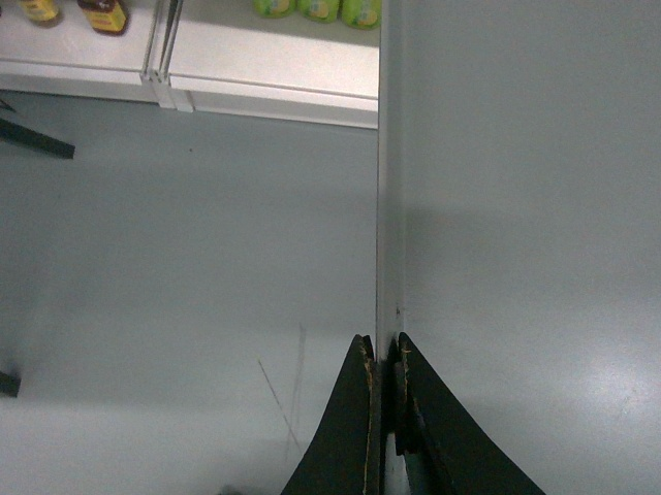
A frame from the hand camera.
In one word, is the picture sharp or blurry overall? Blurry
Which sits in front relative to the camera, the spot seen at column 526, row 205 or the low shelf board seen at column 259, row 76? spot seen at column 526, row 205
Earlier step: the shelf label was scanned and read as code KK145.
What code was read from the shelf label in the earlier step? The shelf label was read as KK145.
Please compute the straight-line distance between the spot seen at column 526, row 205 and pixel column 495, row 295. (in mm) 29
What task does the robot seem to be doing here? Possibly gripping a grey panel's edge
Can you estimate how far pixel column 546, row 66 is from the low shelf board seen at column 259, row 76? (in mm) 892
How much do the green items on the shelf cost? Can't tell from the photo
